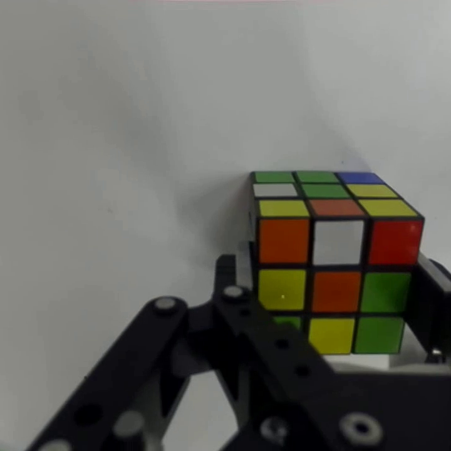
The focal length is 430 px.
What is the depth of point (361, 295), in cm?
15.0
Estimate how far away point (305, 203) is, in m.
0.151
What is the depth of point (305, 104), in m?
0.174
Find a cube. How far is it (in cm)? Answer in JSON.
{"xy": [336, 226], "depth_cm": 14.0}
